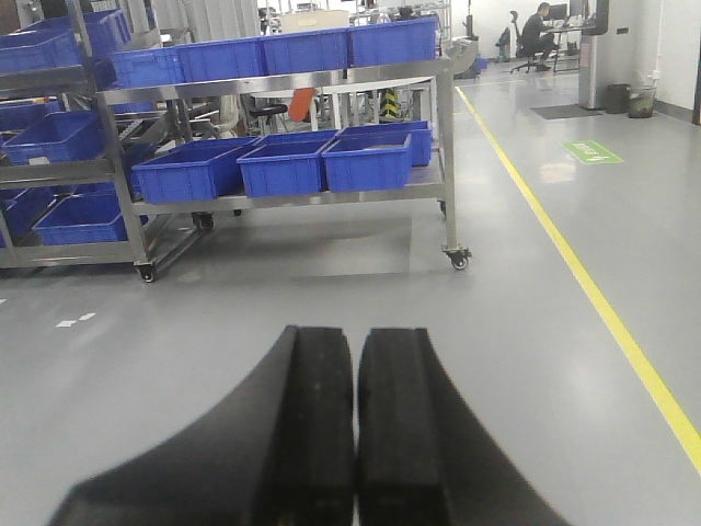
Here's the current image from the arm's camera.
depth of pixel (528, 176): 11.4 ft
pixel (82, 349) to pixel (652, 434) depth separation: 2.2 ft
farther from viewpoint pixel (549, 168) vs pixel (682, 368): pixel (549, 168)
lens-to-pixel (237, 373) distance: 5.8 ft
pixel (517, 173) camera depth: 11.8 ft
real distance pixel (549, 168) to pixel (82, 349): 9.7 ft
straight-line distance pixel (652, 434) to pixel (517, 173): 8.1 ft
